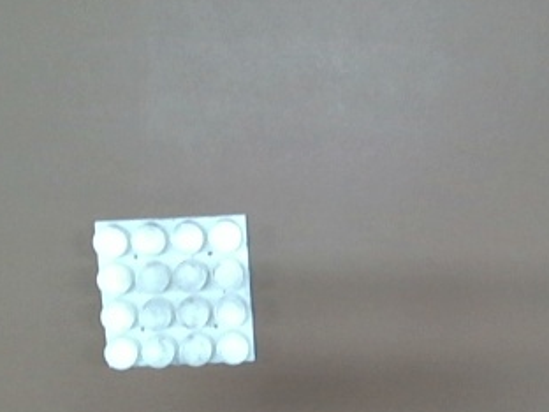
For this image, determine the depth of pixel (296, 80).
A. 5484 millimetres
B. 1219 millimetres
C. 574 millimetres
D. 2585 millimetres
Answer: C
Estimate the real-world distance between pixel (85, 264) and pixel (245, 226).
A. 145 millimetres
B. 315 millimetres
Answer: A
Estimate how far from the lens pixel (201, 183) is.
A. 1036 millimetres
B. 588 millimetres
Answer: B
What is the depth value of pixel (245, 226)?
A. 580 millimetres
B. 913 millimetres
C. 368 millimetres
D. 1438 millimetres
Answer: A
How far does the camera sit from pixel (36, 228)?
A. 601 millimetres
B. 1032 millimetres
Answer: A
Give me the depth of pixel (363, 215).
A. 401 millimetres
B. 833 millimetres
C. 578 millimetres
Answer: C
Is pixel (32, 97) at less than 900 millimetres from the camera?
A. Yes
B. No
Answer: A
